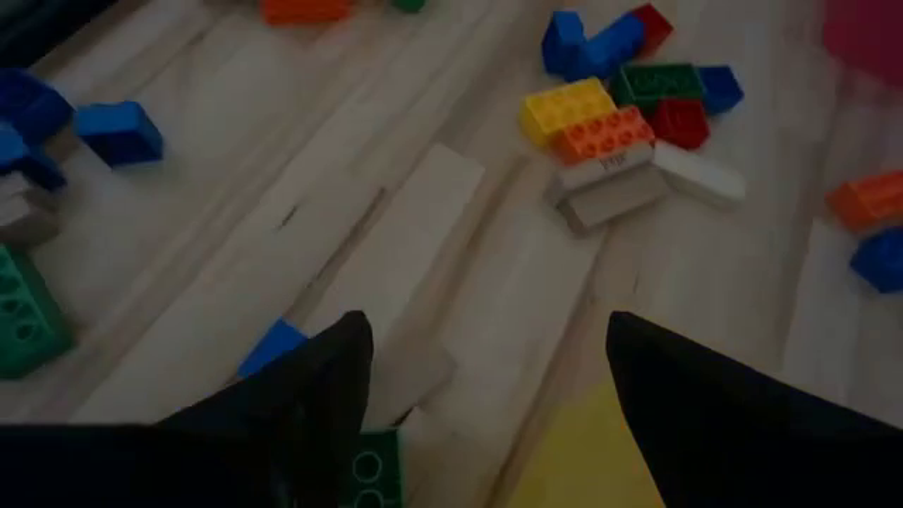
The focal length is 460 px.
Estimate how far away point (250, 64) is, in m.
0.324
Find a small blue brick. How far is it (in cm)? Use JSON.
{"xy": [114, 126], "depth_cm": 25.6}
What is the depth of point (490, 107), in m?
0.339
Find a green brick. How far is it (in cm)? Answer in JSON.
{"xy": [35, 337], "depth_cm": 22.5}
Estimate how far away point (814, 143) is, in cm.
37.5
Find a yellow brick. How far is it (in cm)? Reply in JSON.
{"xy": [579, 100], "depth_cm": 32.8}
